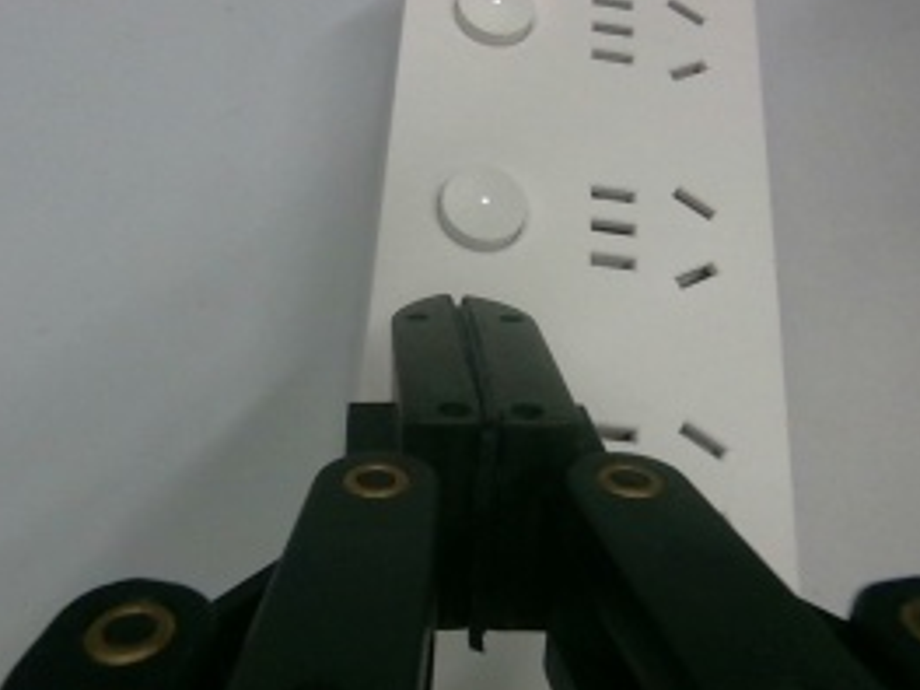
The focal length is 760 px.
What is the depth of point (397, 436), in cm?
8.8
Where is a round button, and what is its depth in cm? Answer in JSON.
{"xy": [480, 197], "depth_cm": 12.6}
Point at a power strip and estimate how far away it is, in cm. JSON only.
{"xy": [575, 190], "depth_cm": 13.0}
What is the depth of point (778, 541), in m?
0.11
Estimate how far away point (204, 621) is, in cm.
6.2
